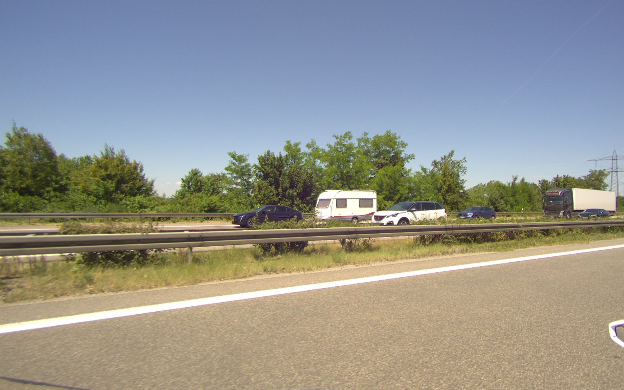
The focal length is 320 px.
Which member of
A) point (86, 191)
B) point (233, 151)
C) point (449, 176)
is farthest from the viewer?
point (449, 176)

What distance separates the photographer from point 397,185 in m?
40.1

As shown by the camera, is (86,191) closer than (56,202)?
No

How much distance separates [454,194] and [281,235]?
43.5m

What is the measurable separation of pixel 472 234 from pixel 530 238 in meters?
2.45

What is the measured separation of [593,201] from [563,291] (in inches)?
2099

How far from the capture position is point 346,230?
28.1 ft

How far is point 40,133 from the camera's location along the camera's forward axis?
23165 millimetres

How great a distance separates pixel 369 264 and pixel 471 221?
19.5 ft

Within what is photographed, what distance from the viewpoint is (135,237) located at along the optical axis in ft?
19.8

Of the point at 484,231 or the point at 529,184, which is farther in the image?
the point at 529,184

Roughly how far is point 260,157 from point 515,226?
25.8m

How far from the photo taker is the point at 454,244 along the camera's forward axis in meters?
10.4

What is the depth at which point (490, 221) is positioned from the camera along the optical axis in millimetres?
11831

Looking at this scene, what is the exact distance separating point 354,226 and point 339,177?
27997 mm

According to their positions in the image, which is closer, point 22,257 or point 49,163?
point 22,257

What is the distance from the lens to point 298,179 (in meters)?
32.6

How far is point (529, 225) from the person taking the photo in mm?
13203

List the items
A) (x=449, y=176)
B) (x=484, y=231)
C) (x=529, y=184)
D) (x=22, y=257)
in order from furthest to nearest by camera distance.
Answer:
(x=529, y=184) → (x=449, y=176) → (x=484, y=231) → (x=22, y=257)

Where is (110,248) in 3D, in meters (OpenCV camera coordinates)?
(-3.76, 0.90, 5.91)

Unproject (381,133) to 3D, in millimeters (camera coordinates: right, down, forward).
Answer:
(9940, -9102, 47490)

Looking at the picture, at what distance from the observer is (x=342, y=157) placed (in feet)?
121

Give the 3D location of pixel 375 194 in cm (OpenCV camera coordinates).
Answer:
(469, -21, 2444)
